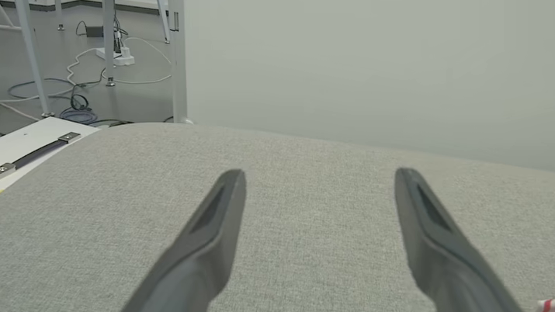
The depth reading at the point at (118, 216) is 0.34 m.
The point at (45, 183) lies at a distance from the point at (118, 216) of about 0.11 m.
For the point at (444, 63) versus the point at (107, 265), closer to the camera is the point at (107, 265).
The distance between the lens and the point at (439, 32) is 0.63 m.
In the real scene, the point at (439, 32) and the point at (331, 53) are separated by 0.19 m, point to point.
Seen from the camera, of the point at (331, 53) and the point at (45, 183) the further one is the point at (331, 53).
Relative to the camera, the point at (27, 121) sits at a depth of 1.30 m.
